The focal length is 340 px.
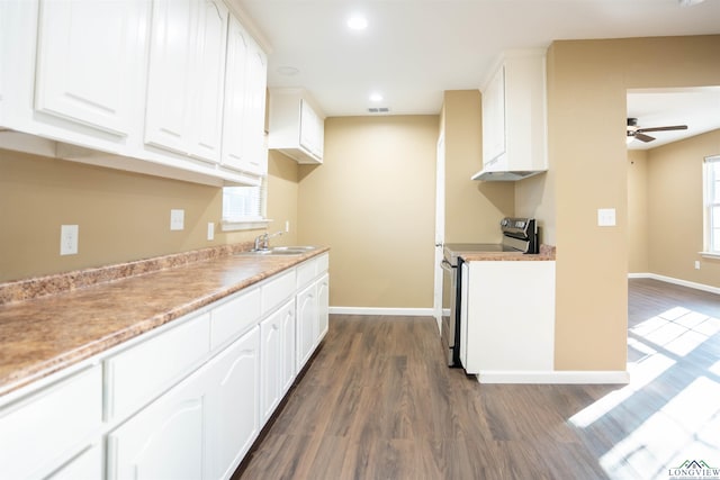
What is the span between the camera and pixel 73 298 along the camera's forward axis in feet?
3.86

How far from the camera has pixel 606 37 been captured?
2445 mm

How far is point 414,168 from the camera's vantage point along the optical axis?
4.23 meters

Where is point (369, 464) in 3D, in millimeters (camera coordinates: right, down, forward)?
(46, 1085, 1649)

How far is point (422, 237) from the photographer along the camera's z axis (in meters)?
4.23

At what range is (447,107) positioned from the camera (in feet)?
11.3

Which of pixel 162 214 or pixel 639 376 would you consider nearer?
pixel 162 214

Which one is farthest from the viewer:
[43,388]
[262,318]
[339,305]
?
[339,305]

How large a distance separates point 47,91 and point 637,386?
3533mm

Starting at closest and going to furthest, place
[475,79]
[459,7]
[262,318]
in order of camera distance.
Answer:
[262,318]
[459,7]
[475,79]

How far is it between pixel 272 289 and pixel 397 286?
2596 millimetres

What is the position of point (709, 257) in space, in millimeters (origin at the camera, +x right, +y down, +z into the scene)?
(5616, 289, 5500)

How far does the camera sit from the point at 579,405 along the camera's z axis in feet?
7.21

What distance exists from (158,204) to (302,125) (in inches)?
74.1

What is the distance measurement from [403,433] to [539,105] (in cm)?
255

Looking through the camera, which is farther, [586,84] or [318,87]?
[318,87]

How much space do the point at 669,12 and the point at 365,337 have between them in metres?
3.34

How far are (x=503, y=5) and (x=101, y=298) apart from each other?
102 inches

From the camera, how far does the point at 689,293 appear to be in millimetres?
5371

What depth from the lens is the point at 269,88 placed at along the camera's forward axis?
337 centimetres

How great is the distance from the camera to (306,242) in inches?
169

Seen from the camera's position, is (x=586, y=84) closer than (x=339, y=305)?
Yes

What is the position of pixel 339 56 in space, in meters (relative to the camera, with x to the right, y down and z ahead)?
(-0.17, -1.48, 2.76)
